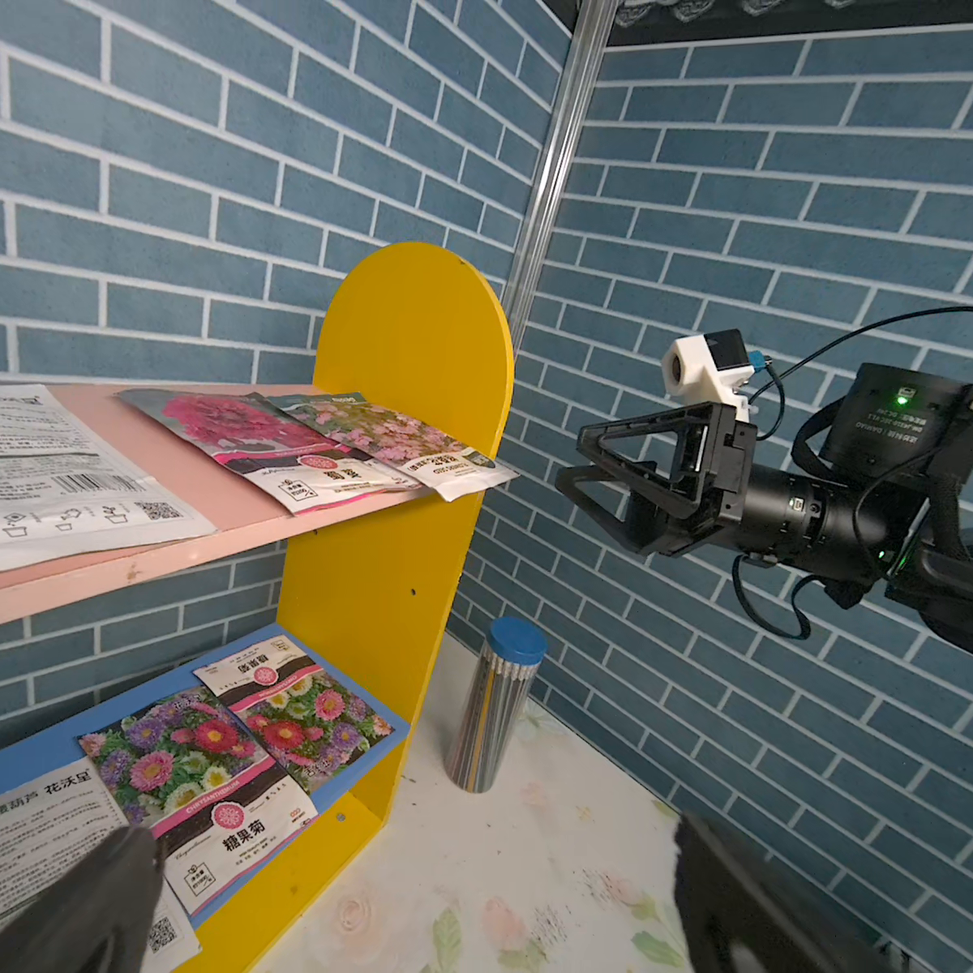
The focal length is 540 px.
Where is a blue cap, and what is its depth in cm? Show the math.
Position in the image: (515, 636)
Opposite edges: (489, 632), (546, 650)
Apparent size = √((546 − 489)² + (650 − 632)²) = 60 px
Physical size ≈ 6.6 cm
Depth = focal length × physical size / apparent size = 540 × 6.6 / 60 = 59.4 cm
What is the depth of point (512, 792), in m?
0.69
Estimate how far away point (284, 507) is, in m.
0.28
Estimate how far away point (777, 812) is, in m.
0.70
